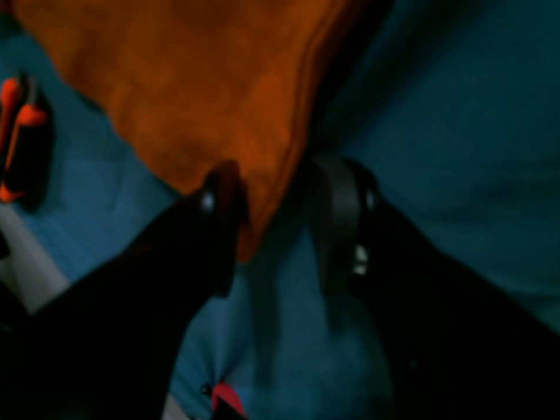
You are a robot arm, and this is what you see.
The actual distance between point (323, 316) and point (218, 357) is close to 3.9 inches.
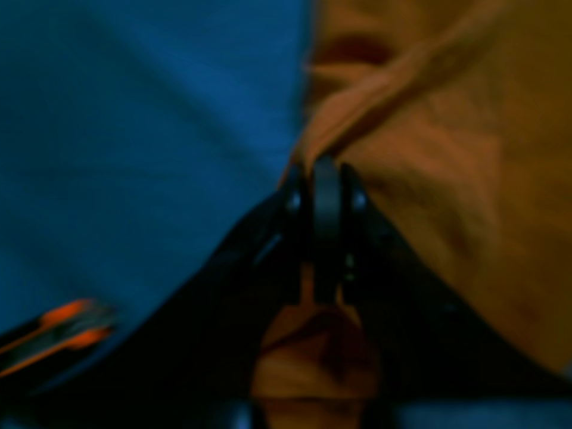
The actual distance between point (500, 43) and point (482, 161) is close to 2.4 inches.
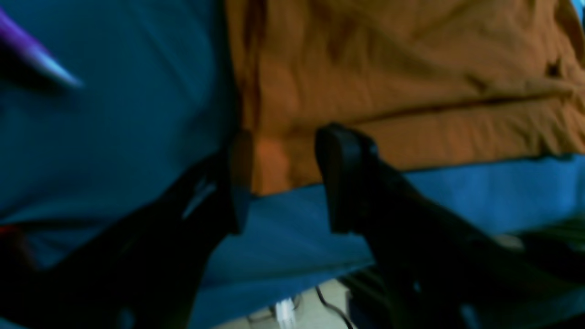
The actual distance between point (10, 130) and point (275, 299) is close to 7.9 inches.
